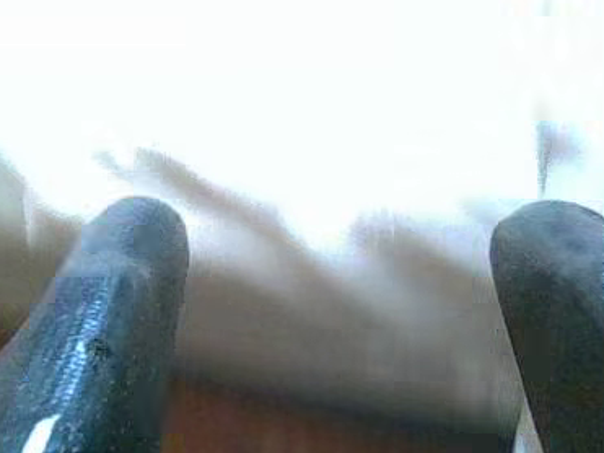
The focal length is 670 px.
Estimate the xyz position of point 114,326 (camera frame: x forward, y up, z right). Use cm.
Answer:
(6.5, -1.0, -1.9)

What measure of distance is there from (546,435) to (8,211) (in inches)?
13.21

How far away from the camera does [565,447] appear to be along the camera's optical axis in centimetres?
8.2

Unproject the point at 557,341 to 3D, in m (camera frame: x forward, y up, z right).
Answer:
(0.081, -0.014, 0.032)

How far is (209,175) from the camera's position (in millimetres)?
338

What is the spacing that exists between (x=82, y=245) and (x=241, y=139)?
26.6cm

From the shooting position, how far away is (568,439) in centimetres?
8.1

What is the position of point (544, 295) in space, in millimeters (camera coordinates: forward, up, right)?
(85, -9, 31)

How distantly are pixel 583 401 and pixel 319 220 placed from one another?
0.260 meters

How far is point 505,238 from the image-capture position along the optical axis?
0.324 feet

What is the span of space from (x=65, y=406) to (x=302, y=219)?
27.8 cm

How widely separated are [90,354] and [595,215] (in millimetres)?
68

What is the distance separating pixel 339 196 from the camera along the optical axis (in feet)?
1.091

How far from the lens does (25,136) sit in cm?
35.2

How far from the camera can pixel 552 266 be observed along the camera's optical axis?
82mm

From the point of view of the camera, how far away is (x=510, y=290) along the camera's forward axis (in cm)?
9.8

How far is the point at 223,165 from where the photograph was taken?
0.338 metres

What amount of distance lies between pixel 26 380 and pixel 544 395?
2.54 inches
